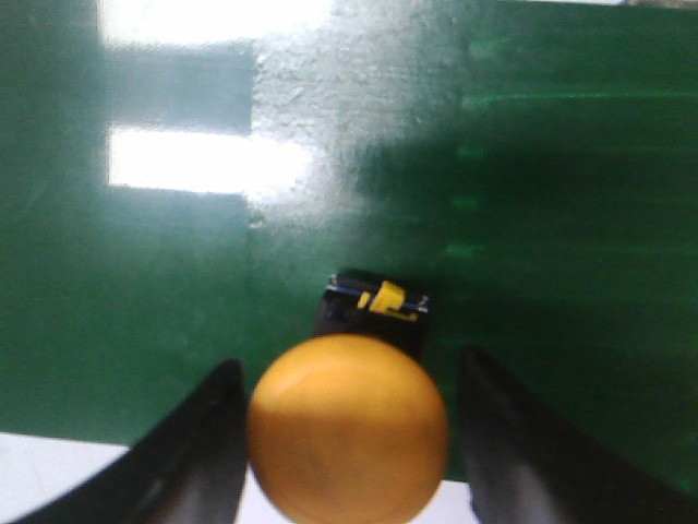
Can you tell how far the yellow button near (346, 427) is from the camera?
Answer:
0.103m
At what distance from the camera does the spot at (68, 328) appear?
Answer:
0.179m
What is the distance between the camera and the spot at (520, 385)?
Answer:
0.095m
What's the spatial distance between the yellow button near (346, 427) and the spot at (520, 385)?
Answer:
0.033m
what is distance between the spot at (295, 454) and the spot at (502, 401)
Answer:
0.041m
Q: distance between the spot at (327, 485) and the spot at (68, 328)?
Answer:
0.118m
Can you see whether the spot at (502, 401) or the spot at (25, 361) is farther from the camera?
Answer:
the spot at (25, 361)
Not the pixel distance, the real one: how far is the spot at (25, 361) from the spot at (204, 423)?
Answer:
0.129m
